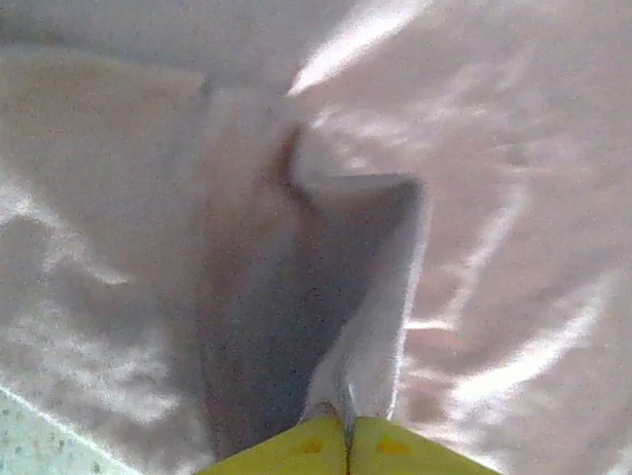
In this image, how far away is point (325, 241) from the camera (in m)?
0.185

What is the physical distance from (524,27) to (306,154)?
117 mm

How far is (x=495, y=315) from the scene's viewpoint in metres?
0.235

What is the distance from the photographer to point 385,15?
20.1 centimetres

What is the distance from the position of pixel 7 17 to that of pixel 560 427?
0.280 m

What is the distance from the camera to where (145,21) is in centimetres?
16.9

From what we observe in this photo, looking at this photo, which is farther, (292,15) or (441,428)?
(441,428)

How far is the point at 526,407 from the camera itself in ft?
0.814

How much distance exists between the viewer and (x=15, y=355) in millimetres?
159

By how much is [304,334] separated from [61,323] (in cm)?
7.6

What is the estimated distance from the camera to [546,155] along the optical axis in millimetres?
239

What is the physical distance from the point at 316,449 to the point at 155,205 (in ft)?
0.375

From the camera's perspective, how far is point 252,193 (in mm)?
187

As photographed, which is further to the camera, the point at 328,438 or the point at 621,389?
the point at 621,389

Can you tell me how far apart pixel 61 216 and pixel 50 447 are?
0.073 meters

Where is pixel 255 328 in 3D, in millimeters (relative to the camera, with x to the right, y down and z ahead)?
(-21, 32, 187)

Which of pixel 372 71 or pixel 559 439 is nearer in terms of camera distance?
pixel 372 71

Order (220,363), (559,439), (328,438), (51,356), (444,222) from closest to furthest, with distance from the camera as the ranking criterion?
(328,438) → (51,356) → (220,363) → (444,222) → (559,439)

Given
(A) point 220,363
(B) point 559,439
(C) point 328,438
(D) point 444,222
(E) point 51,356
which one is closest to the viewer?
(C) point 328,438

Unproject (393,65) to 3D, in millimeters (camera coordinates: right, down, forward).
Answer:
(29, -65, 204)

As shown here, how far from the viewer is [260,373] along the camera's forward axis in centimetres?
18.6

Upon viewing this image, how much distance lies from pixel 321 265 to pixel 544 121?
0.128 m

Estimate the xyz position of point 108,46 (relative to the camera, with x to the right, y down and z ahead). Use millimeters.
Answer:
(-62, -57, 165)
